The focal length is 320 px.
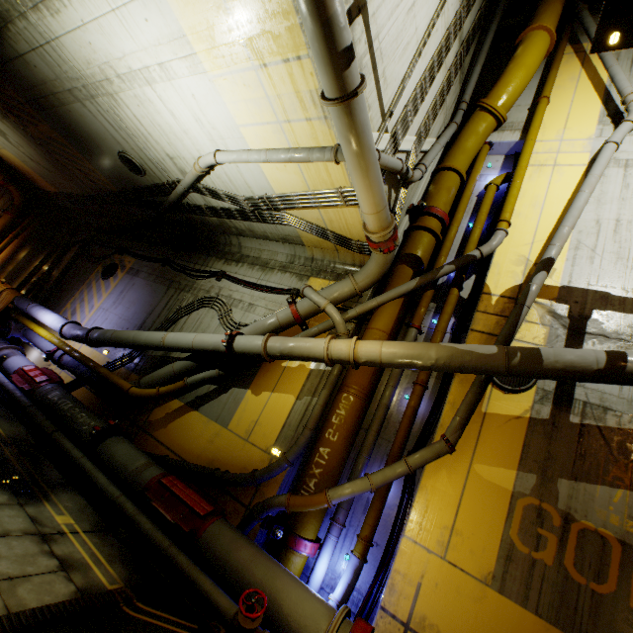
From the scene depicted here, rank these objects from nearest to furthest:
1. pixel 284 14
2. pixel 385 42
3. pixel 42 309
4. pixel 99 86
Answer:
pixel 284 14
pixel 385 42
pixel 99 86
pixel 42 309

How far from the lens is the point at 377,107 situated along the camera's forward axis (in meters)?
5.86

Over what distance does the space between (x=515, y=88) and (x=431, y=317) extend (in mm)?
6631

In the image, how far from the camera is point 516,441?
5.39m

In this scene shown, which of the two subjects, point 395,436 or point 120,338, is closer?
point 395,436

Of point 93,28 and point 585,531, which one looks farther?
point 93,28

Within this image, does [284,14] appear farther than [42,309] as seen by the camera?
No

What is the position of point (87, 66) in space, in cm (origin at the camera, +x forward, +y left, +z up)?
(663, 480, 523)

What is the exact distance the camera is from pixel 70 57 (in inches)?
261

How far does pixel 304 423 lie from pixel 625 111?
1044cm

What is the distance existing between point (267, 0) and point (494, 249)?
599 centimetres

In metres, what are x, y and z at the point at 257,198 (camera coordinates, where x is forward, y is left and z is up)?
(7.75, 1.44, 2.89)

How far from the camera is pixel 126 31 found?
5441 mm

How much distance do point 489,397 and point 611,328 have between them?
2.49 metres

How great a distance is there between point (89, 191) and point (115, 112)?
23.0ft

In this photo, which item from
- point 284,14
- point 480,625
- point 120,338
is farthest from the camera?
point 120,338

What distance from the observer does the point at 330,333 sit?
7.76 meters

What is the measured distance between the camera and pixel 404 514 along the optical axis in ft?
18.9

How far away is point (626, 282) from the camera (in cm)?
601

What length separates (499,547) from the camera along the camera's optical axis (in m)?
4.82

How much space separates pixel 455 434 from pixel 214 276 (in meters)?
8.27

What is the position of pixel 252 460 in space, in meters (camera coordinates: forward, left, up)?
(6.88, 1.39, -3.13)

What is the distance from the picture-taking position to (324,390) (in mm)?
6801
